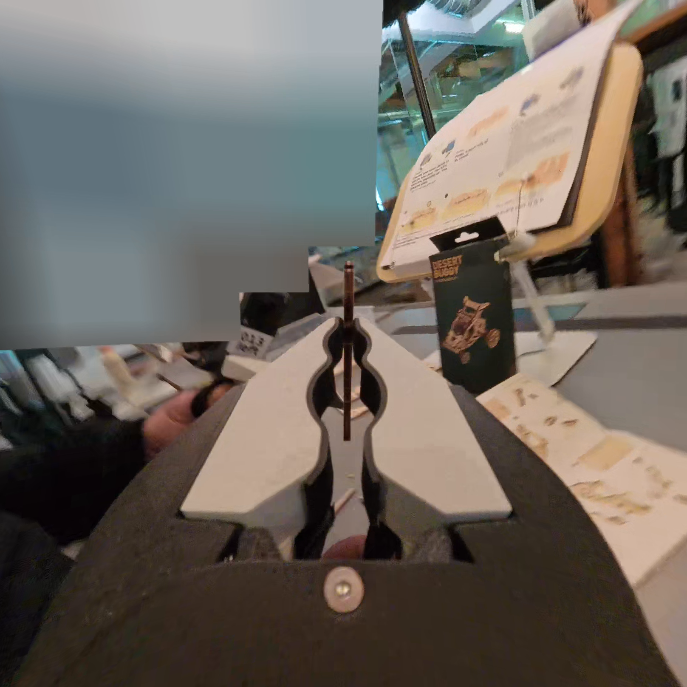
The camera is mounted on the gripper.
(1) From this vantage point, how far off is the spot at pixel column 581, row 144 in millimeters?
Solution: 356 millimetres
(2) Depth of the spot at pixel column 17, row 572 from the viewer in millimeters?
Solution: 214 millimetres
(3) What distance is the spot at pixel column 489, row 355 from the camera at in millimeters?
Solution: 382 millimetres
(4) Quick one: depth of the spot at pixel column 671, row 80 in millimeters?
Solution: 2966 millimetres
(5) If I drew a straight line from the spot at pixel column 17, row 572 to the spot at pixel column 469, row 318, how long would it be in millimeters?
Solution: 429 millimetres
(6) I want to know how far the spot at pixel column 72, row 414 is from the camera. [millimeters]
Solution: 2344 millimetres
